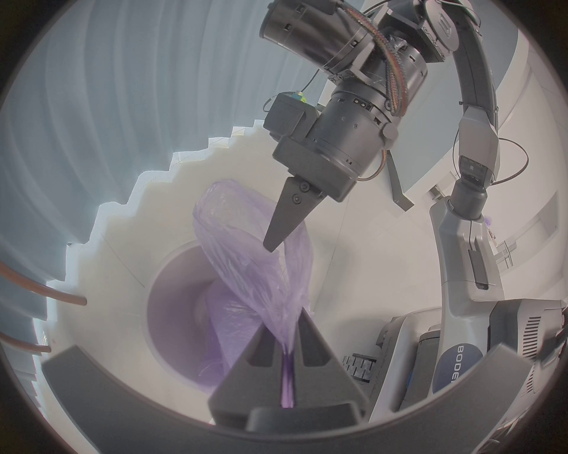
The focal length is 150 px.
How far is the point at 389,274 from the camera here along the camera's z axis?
23.93 inches

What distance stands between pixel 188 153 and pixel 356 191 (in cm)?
91.5

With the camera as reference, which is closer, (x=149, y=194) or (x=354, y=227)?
(x=149, y=194)

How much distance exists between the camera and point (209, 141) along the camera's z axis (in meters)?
0.686

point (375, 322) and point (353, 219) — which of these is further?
point (353, 219)

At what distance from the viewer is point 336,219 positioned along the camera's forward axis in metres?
0.676

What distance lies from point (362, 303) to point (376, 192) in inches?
29.38

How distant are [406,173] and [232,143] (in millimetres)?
1235

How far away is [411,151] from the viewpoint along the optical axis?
0.971 meters

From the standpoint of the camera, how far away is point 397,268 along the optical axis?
2.104 feet

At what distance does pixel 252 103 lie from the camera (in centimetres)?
70.5

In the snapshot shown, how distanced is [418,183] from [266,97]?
1112 millimetres

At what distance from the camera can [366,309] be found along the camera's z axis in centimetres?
49.2

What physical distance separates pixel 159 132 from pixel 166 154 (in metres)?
0.104

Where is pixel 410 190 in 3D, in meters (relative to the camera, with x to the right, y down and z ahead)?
(0.861, -0.252, 0.848)

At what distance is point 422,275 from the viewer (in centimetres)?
67.6

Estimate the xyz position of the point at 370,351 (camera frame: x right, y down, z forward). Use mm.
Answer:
(305, 441, 402)

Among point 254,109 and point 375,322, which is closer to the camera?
point 375,322

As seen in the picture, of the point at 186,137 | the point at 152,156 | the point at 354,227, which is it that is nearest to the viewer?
the point at 152,156

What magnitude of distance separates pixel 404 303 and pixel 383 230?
0.385 m

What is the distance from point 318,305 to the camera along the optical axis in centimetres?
46.5

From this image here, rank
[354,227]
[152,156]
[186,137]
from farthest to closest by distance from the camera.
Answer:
[354,227] → [186,137] → [152,156]

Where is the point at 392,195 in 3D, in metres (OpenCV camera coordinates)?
(0.822, -0.244, 0.998)
